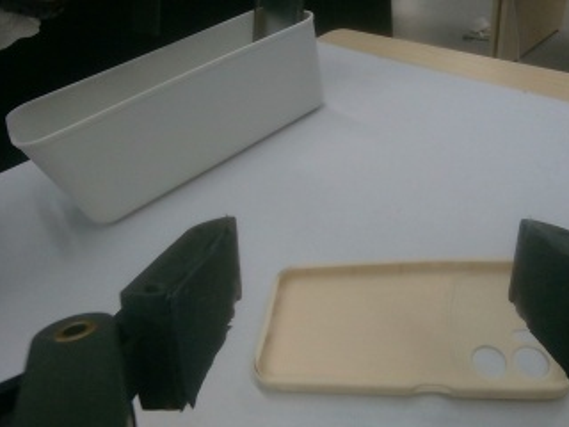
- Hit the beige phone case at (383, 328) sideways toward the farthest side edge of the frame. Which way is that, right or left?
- Left.
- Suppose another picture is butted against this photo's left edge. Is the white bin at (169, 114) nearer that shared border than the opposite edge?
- Yes.
